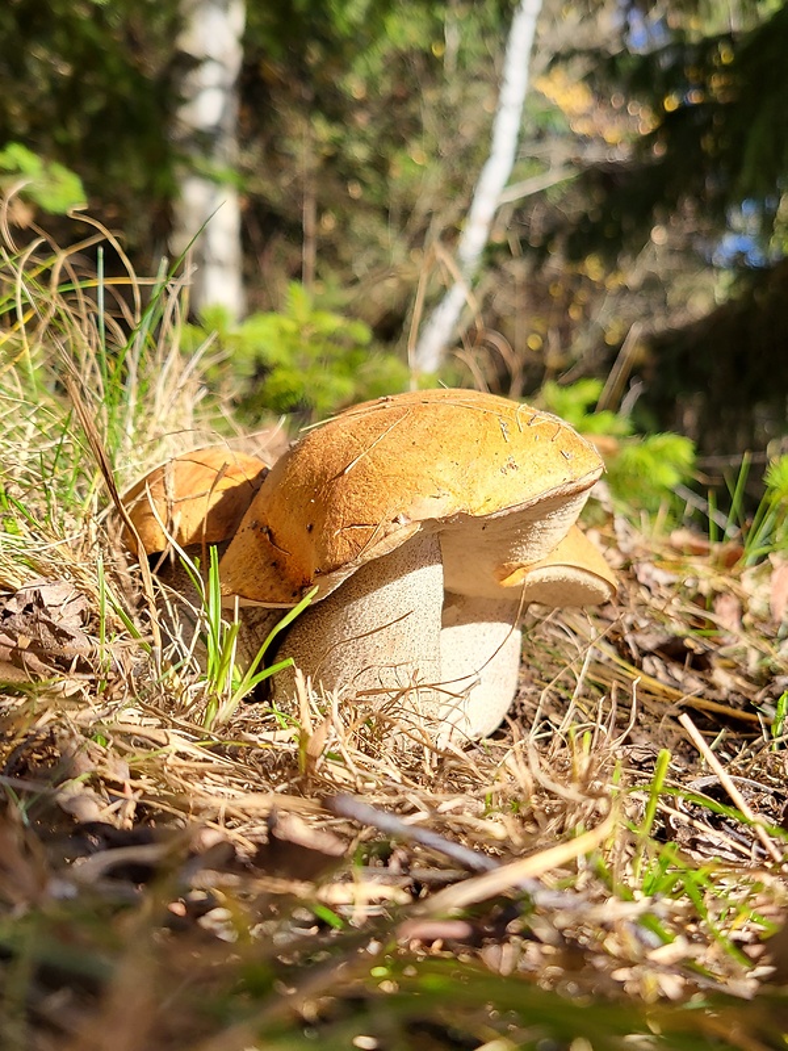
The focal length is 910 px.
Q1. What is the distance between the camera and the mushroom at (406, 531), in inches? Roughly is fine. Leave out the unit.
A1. 14

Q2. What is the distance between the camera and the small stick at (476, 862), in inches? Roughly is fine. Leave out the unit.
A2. 10

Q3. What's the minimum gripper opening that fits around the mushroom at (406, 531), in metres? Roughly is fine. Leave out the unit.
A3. 0.13

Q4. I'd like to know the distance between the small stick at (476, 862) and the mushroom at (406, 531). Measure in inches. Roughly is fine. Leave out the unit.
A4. 5

